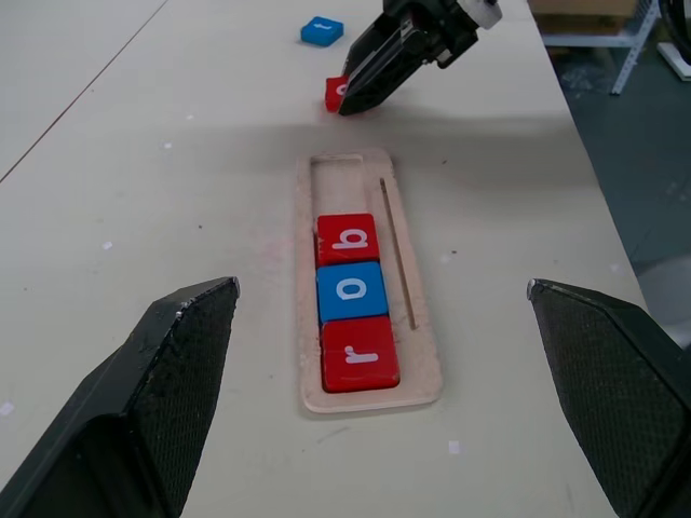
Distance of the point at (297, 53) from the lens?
369 mm or so.
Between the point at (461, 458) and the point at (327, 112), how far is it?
Looks like 242 mm.
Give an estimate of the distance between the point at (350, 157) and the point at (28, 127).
Looks like 231 mm.
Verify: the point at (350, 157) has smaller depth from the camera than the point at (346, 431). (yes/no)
no
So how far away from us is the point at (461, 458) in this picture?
About 160 mm.
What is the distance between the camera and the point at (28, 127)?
It's roughly 295 mm from the lens.
